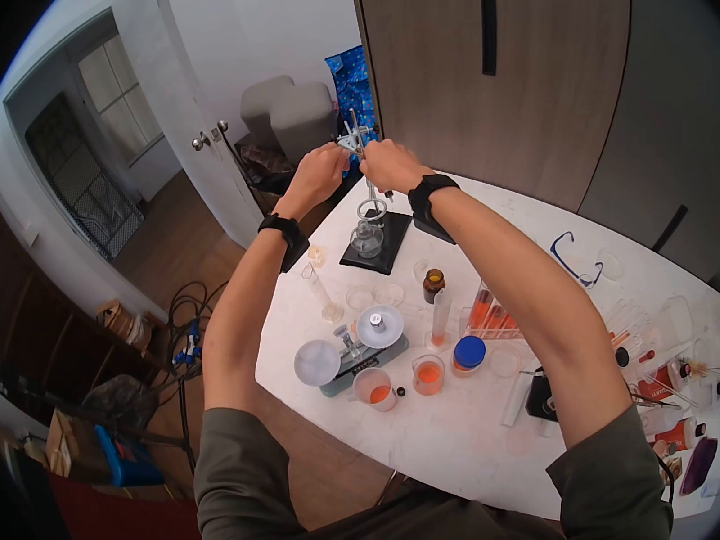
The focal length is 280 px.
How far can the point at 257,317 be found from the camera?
0.322 metres

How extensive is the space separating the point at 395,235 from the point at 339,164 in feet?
0.964

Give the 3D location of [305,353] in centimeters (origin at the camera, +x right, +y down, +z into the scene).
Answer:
(-9.3, 14.2, 45.0)

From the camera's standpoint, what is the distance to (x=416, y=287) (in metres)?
0.594

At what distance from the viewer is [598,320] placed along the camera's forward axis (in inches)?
5.88

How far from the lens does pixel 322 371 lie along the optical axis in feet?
1.406

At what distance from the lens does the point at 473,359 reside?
0.395 m

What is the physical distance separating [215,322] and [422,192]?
10.75 inches

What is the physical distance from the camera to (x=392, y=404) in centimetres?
45.5

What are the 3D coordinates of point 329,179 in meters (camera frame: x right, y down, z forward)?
(-0.049, -0.143, 0.421)

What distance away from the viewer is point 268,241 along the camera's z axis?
0.351 meters

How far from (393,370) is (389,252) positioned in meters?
0.283

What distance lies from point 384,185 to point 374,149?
6.2cm

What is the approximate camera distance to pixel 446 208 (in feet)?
0.866

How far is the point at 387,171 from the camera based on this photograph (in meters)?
0.331

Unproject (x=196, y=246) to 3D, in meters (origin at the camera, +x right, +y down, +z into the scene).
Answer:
(-1.306, -0.182, 1.907)

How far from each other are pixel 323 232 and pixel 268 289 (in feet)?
1.418

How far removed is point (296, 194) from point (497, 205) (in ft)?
1.952
